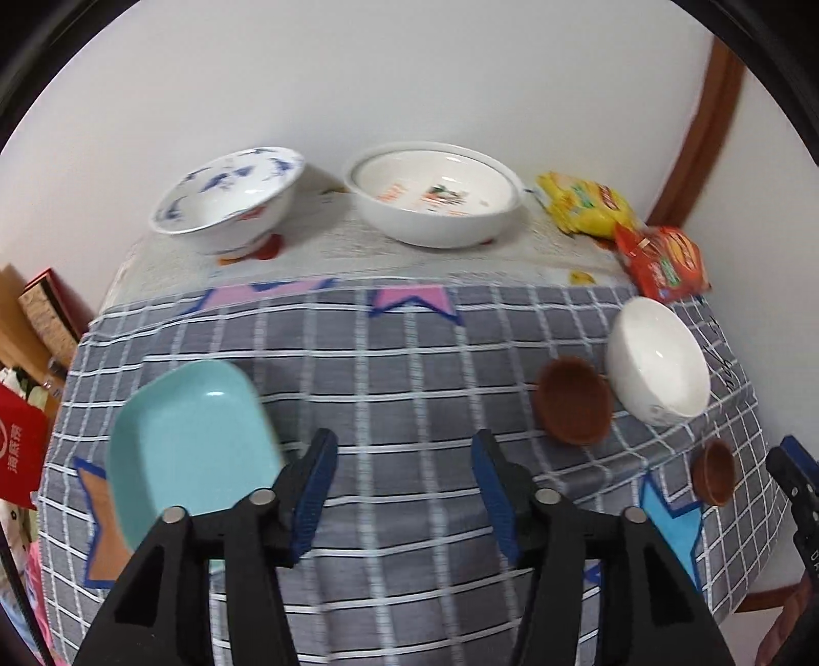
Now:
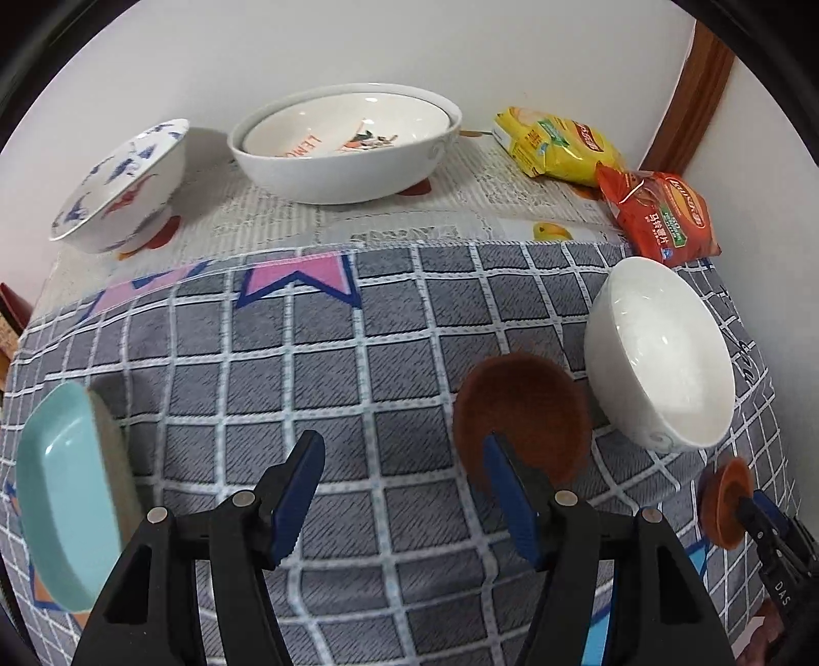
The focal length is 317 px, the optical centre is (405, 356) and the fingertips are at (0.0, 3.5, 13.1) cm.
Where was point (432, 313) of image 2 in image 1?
[509, 332]
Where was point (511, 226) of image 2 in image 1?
[554, 273]
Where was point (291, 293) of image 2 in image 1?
[410, 311]
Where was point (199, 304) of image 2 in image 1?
[335, 310]
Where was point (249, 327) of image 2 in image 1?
[379, 332]
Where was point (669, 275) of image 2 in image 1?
[665, 311]
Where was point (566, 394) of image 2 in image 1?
[598, 385]
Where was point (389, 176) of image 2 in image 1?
[475, 232]
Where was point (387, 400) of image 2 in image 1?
[485, 386]
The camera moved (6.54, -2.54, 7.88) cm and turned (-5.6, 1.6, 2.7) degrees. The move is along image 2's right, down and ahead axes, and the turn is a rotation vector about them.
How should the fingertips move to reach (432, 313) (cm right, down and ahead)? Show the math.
In image 1: (509, 332)
Lens distortion: too large to triangulate
Estimated depth ≈ 18.3 cm
Right of the camera = (x - centre x) × depth / focal length = (432 - 405) × 18.3 / 317 = 1.6 cm
Down from the camera = (y - centre y) × depth / focal length = (313 - 356) × 18.3 / 317 = -2.5 cm
Offset = (right, down, depth) - fingertips = (1.6, -2.5, 18.3) - (0.0, 3.5, 13.1) = (1.6, -6.0, 5.2) cm
Would closing now pinch that exact spot? no
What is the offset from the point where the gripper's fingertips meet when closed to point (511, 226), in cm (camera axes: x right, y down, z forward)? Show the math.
In image 1: (554, 273)
Lens distortion: too large to triangulate
Estimated depth ≈ 22.0 cm
Right of the camera ≈ 8.2 cm
Down from the camera ≈ -10.0 cm
Offset = (right, down, depth) - fingertips = (8.2, -10.0, 22.0) - (0.0, 3.5, 13.1) = (8.2, -13.5, 8.9) cm
Would closing now pinch that exact spot? no
